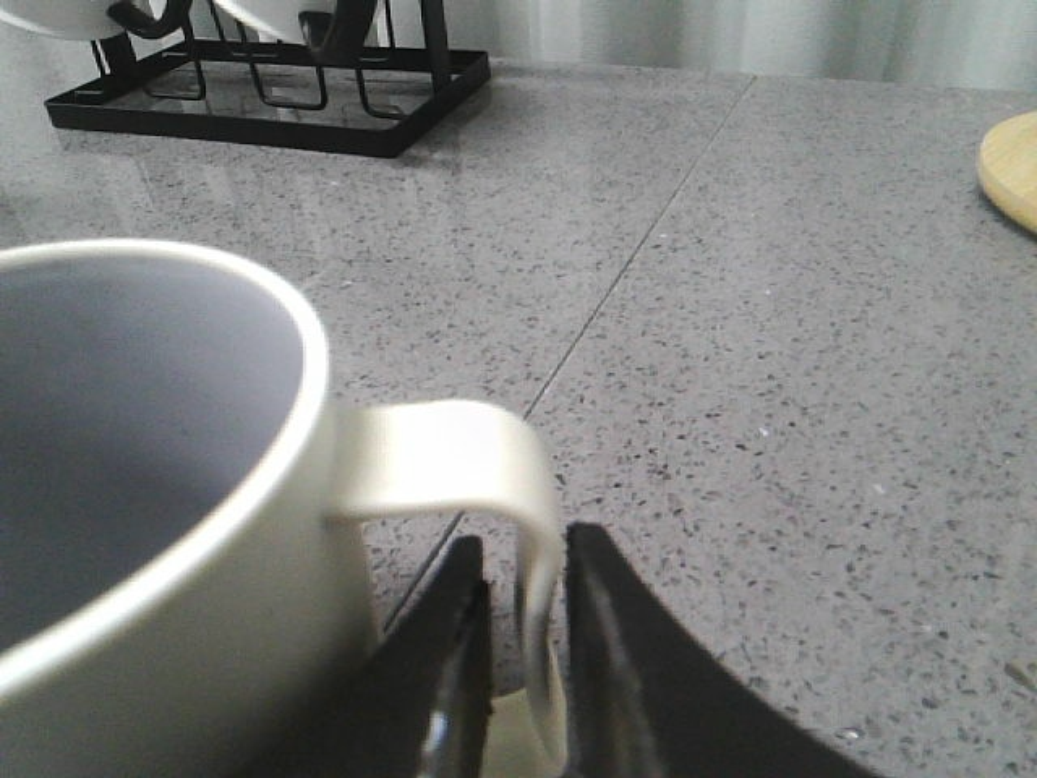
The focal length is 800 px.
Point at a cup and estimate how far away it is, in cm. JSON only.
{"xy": [188, 487], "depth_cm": 12.5}
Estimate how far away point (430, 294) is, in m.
0.287
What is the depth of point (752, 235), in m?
0.306
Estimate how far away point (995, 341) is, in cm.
24.4
